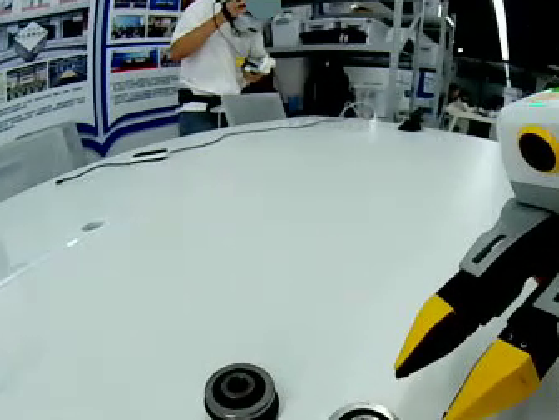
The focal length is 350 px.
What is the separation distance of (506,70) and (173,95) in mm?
5215

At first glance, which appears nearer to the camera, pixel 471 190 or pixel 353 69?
pixel 471 190

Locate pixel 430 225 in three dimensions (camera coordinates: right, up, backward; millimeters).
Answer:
(196, -16, -434)

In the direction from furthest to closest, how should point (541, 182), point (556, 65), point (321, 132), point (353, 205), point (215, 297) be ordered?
point (556, 65)
point (321, 132)
point (353, 205)
point (215, 297)
point (541, 182)

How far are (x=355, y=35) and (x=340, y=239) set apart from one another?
2.353m

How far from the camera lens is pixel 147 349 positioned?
242mm

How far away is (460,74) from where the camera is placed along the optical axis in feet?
16.644

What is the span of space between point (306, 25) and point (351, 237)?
2.583 metres

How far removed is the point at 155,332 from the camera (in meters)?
0.260

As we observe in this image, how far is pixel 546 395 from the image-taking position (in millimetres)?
161

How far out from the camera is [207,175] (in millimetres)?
711

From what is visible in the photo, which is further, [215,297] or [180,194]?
[180,194]

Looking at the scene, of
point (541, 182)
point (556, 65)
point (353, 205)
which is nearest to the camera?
point (541, 182)

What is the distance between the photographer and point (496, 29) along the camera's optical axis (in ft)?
15.105

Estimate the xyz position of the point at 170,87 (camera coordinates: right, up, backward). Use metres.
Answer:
(-0.839, 0.937, -2.477)

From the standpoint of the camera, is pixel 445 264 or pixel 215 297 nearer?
pixel 215 297

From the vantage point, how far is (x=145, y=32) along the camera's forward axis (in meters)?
2.140

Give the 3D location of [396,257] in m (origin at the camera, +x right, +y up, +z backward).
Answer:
(0.123, -0.048, -0.355)

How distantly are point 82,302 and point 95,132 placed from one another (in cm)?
213.6

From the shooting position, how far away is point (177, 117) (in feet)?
8.546

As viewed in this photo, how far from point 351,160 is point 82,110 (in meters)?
1.923

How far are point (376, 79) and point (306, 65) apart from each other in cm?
58.9

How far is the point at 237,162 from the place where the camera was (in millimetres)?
805
